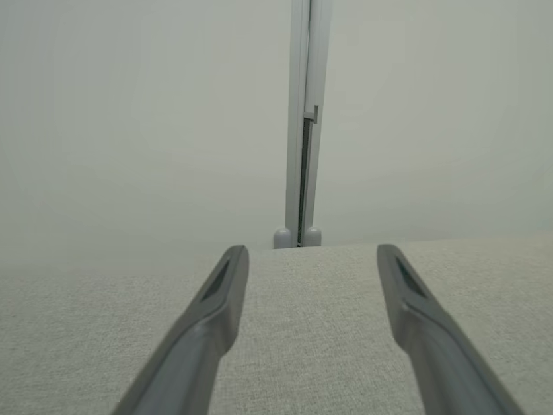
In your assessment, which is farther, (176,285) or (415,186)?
(415,186)

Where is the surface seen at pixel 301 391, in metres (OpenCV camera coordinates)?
(0.016, 0.115, 0.193)

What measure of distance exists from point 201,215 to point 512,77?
28.57 inches

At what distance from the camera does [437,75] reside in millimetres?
636

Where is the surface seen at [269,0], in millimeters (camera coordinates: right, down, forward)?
(-10, -350, 570)

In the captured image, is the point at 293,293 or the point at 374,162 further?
the point at 374,162

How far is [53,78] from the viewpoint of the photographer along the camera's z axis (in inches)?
23.00

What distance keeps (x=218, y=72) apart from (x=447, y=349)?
619mm

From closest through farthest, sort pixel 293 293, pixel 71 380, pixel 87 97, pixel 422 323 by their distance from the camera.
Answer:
pixel 422 323
pixel 71 380
pixel 293 293
pixel 87 97

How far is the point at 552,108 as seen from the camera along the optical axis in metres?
0.67

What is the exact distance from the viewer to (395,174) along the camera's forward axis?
2.322 feet

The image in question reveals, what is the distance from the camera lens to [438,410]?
0.06 metres

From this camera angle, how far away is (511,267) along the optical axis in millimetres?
337

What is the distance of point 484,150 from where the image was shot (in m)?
0.70

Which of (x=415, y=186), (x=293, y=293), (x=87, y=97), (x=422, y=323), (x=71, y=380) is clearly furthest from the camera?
(x=415, y=186)

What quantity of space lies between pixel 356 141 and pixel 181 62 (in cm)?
35.6

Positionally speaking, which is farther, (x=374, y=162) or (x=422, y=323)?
(x=374, y=162)

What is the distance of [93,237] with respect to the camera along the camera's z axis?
0.69 metres

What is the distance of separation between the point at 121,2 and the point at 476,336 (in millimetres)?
669

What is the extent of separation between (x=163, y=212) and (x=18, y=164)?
0.828 ft

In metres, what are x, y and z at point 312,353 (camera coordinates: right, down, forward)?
(0.025, 0.104, 0.221)

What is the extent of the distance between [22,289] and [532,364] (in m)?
0.44

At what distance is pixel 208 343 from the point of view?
0.07 metres
